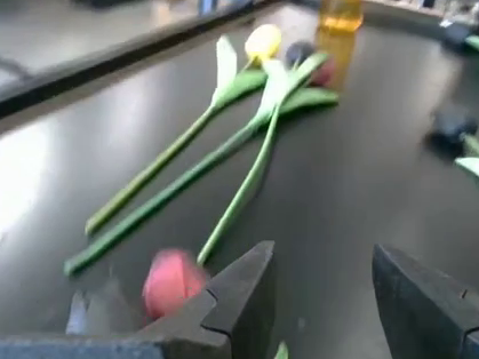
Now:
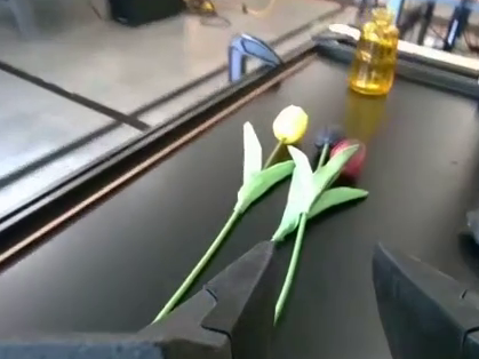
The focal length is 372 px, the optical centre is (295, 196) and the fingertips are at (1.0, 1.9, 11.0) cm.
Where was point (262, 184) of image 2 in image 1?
[237, 87]
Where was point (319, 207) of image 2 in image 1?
[292, 104]
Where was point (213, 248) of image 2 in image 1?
[188, 134]
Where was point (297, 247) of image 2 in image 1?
[269, 137]
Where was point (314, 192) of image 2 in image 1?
[288, 88]
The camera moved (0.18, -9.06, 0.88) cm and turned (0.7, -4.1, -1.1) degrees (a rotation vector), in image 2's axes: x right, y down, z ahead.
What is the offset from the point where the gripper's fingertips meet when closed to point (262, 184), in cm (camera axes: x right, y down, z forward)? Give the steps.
Match in image 1: (237, 87)
Lens distortion: small
With the camera's turn undone = (237, 87) rotated by (-0.7, 4.1, 1.1) degrees = (266, 92)
Parallax in y = 92 - 184 = -92 px
Pixels from centre = 92 - 196 = -104 px
Depth = (focal length * move down - pixels from centre * move ahead) / parallax = (372 * (-9.06) - (-104) * 0.88) / (-92) = (-3370.32 - (-91.52)) / (-92) = -3278.8 / (-92) = 35.6 cm
Right of the camera = (x - centre x) * depth / focal length = (262 - 295) * 35.6 / 372 = -3.2 cm
Down from the camera = (y - centre y) * depth / focal length = (184 - 196) * 35.6 / 372 = -1.1 cm
Offset = (right, down, depth) - fingertips = (-3.2, -1.1, 35.6) - (1.0, 1.9, 11.0) = (-4.2, -3.0, 24.6) cm
If I closed now, would that point be between the fingertips? no
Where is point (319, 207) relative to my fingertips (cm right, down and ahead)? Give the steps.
Match in image 1: (292, 104)
Lens distortion: small
With the camera's turn undone = (292, 104) rotated by (-0.7, 4.1, 1.1) degrees = (320, 109)
Parallax in y = 109 - 207 = -98 px
Pixels from centre = 109 - 196 = -87 px
Depth = (focal length * move down - pixels from centre * move ahead) / parallax = (372 * (-9.06) - (-87) * 0.88) / (-98) = (-3370.32 - (-76.56)) / (-98) = -3293.76 / (-98) = 33.6 cm
Right of the camera = (x - centre x) * depth / focal length = (319 - 295) * 33.6 / 372 = 2.2 cm
Down from the camera = (y - centre y) * depth / focal length = (207 - 196) * 33.6 / 372 = 1.0 cm
Offset = (right, down, depth) - fingertips = (2.2, 1.0, 33.6) - (1.0, 1.9, 11.0) = (1.2, -0.9, 22.6) cm
If I closed now, would that point be between the fingertips? no
